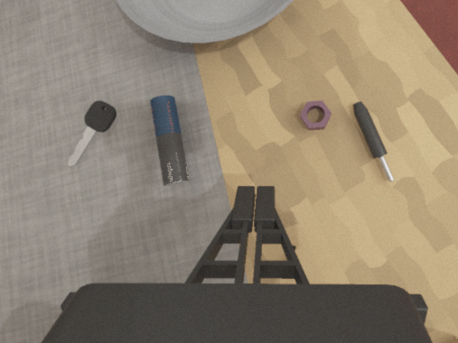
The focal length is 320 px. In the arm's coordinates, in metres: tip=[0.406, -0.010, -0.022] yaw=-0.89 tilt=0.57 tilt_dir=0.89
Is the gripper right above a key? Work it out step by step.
Key: at (94, 125)
Spot straight below the gripper: (269, 190)
Offset right in the picture ~ -0.141 m
Offset up in the picture ~ 0.052 m
Picture right, in the arm's axes = (cos(yaw), sin(yaw)) = (cos(-0.89), sin(-0.89)) = (0.629, -0.777)
Picture up, in the arm's axes = (-sin(yaw), cos(yaw)) = (0.777, 0.629)
Move = offset right * picture right + offset up * picture up = -0.141 * (0.629, -0.777) + 0.052 * (0.777, 0.629) = (-0.048, 0.142) m
Goal = tip + move = (0.406, -0.010) + (-0.048, 0.142) = (0.358, 0.132) m
Length of the move = sqrt((-0.048)**2 + 0.142**2) = 0.150 m
Lined up (within 0.02 m)? 0.150 >= 0.02, so no
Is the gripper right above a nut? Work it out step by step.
Nut: at (315, 106)
Spot straight below the gripper: (269, 190)
Offset right in the picture ~ 0.035 m
Offset up in the picture ~ 0.059 m
Picture right, in the arm's axes = (cos(yaw), sin(yaw)) = (cos(-0.89), sin(-0.89)) = (0.629, -0.777)
Picture up, in the arm's axes = (-sin(yaw), cos(yaw)) = (0.777, 0.629)
Move = offset right * picture right + offset up * picture up = 0.035 * (0.629, -0.777) + 0.059 * (0.777, 0.629) = (0.068, 0.010) m
Goal = tip + move = (0.406, -0.010) + (0.068, 0.010) = (0.474, 0.000) m
Length of the move = sqrt(0.068**2 + 0.010**2) = 0.069 m
Lined up (within 0.02 m)? 0.069 >= 0.02, so no
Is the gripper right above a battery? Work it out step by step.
Battery: at (169, 141)
Spot straight below the gripper: (269, 190)
Offset right in the picture ~ -0.069 m
Offset up in the picture ~ 0.035 m
Picture right, in the arm's axes = (cos(yaw), sin(yaw)) = (cos(-0.89), sin(-0.89)) = (0.629, -0.777)
Picture up, in the arm's axes = (-sin(yaw), cos(yaw)) = (0.777, 0.629)
Move = offset right * picture right + offset up * picture up = -0.069 * (0.629, -0.777) + 0.035 * (0.777, 0.629) = (-0.016, 0.076) m
Goal = tip + move = (0.406, -0.010) + (-0.016, 0.076) = (0.390, 0.066) m
Length of the move = sqrt((-0.016)**2 + 0.076**2) = 0.078 m
Lined up (within 0.02 m)? 0.078 >= 0.02, so no
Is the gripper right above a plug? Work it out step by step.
Plug: at (371, 136)
Spot straight below the gripper: (269, 190)
Offset right in the picture ~ 0.072 m
Offset up in the picture ~ 0.036 m
Picture right, in the arm's axes = (cos(yaw), sin(yaw)) = (cos(-0.89), sin(-0.89)) = (0.629, -0.777)
Picture up, in the arm's axes = (-sin(yaw), cos(yaw)) = (0.777, 0.629)
Move = offset right * picture right + offset up * picture up = 0.072 * (0.629, -0.777) + 0.036 * (0.777, 0.629) = (0.073, -0.033) m
Goal = tip + move = (0.406, -0.010) + (0.073, -0.033) = (0.479, -0.043) m
Length of the move = sqrt(0.073**2 + (-0.033)**2) = 0.080 m
Lined up (within 0.02 m)? 0.080 >= 0.02, so no
